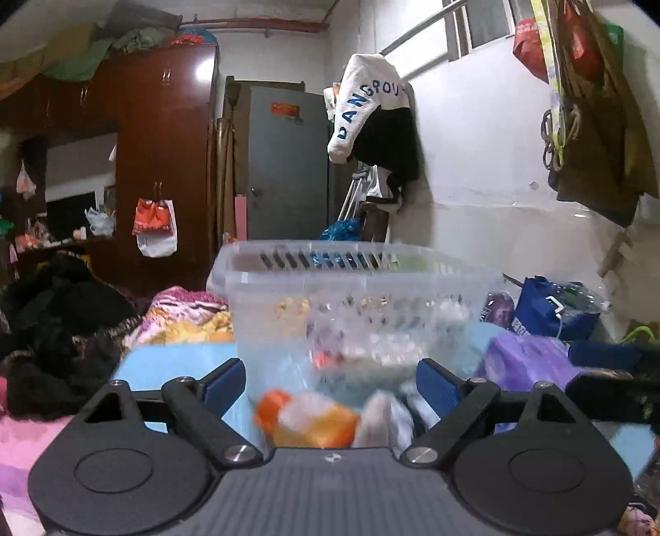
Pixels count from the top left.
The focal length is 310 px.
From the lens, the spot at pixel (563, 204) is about 69.6 cm away.
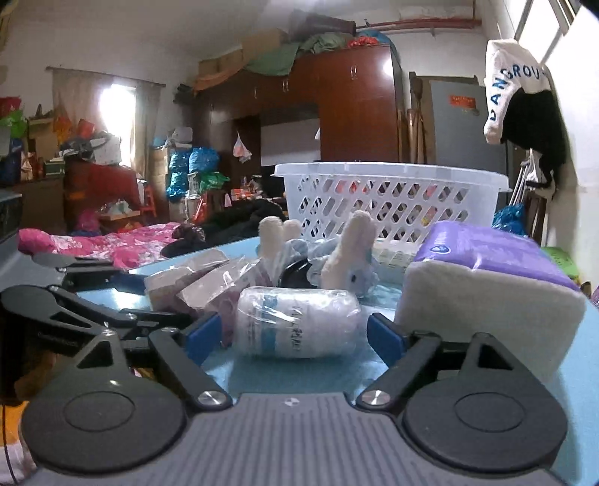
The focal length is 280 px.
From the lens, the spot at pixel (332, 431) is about 4.9 cm away.
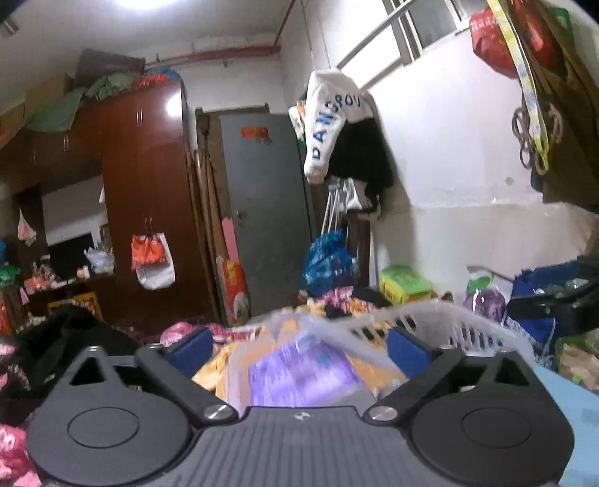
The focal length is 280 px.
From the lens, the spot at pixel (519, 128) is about 49.2 cm away.
